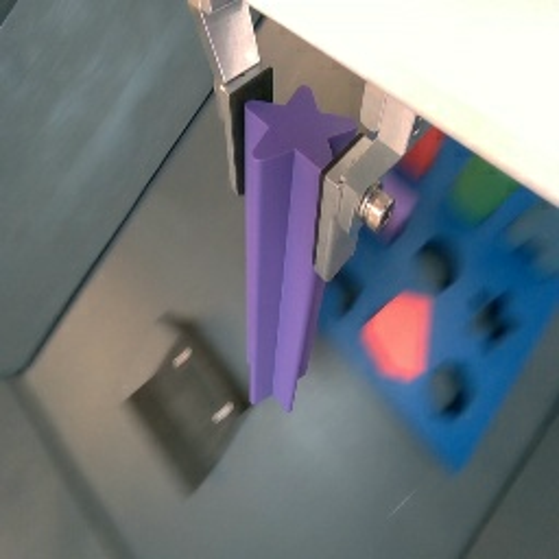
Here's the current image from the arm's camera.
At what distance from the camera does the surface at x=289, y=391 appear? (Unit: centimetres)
20.1
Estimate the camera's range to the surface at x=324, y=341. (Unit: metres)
0.420
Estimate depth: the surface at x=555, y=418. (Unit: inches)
14.1
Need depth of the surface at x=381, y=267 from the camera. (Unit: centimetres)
37.0
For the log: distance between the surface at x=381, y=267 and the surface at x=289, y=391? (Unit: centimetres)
20.9
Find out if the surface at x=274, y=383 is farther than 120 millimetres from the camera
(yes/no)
yes
